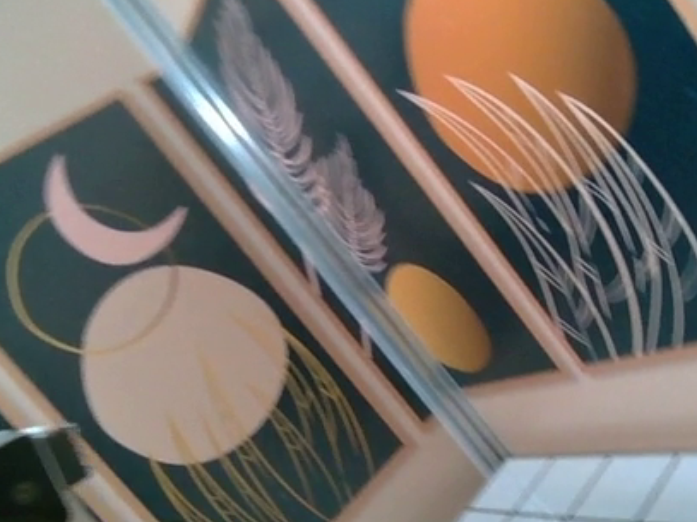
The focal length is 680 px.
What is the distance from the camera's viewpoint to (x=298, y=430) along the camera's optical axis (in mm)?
898

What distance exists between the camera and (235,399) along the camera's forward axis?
0.88m

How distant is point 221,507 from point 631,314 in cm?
53.8

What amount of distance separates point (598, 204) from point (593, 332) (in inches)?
6.53

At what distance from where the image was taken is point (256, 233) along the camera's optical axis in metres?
0.95

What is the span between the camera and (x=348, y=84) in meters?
0.76

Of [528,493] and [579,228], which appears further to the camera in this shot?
[528,493]

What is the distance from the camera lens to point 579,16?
52.3 cm

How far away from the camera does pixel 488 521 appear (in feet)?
2.71

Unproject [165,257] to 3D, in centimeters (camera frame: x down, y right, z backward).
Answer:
(-0.3, -23.4, -89.0)

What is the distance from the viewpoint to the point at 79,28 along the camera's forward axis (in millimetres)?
923

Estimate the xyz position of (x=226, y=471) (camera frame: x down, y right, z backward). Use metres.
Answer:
(0.266, -0.153, -0.845)

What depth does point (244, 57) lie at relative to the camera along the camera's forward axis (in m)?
0.87

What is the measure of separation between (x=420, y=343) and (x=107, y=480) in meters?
0.45

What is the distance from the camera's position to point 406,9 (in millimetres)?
643

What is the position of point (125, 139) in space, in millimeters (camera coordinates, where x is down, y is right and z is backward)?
(-155, -286, -910)

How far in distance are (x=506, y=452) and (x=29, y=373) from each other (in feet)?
2.11

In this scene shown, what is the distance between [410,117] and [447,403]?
446 millimetres

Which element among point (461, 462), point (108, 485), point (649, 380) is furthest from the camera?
point (461, 462)

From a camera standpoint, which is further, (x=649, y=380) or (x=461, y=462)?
(x=461, y=462)

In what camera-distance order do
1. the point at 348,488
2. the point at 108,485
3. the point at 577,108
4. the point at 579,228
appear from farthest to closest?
the point at 348,488 > the point at 108,485 > the point at 579,228 > the point at 577,108

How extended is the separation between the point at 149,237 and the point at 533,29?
0.55 meters

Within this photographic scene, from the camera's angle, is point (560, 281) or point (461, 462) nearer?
point (560, 281)
